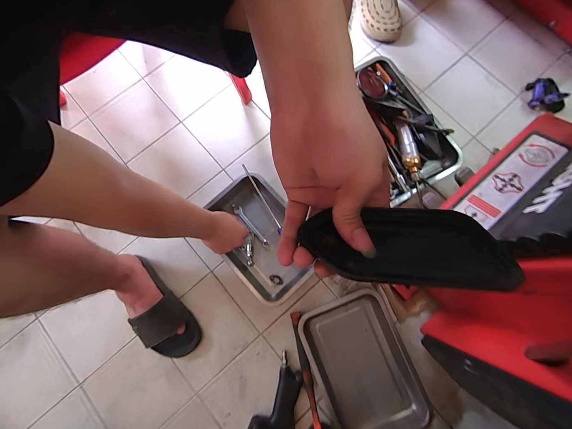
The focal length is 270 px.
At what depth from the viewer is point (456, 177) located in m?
0.661

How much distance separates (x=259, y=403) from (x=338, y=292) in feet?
1.055

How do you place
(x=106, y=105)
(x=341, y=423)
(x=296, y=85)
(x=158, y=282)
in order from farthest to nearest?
(x=106, y=105) → (x=158, y=282) → (x=341, y=423) → (x=296, y=85)

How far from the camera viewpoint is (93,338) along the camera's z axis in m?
0.671

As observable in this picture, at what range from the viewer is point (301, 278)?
2.177 ft

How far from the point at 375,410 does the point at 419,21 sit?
1156 millimetres

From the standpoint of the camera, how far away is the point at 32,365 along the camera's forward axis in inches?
26.02

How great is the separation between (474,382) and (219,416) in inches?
21.38

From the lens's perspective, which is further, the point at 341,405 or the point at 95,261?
the point at 341,405

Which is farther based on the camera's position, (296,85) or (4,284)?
(4,284)

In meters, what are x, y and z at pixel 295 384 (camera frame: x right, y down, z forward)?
(0.023, 0.398, 0.618)

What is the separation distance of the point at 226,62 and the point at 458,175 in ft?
1.955

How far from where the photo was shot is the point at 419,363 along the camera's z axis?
643mm

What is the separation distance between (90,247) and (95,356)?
394 mm

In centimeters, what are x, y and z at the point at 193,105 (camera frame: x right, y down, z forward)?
(-28.1, -33.0, 80.3)

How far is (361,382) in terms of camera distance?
635 mm

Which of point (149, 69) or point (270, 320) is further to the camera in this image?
point (149, 69)

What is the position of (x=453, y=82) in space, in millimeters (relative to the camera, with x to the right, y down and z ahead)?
(547, -431, 862)

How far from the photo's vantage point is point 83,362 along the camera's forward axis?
2.164ft

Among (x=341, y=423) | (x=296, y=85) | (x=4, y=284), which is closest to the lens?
(x=296, y=85)

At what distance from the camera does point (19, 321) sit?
0.678m

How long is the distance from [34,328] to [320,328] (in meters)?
0.726

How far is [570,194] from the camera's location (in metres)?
0.342
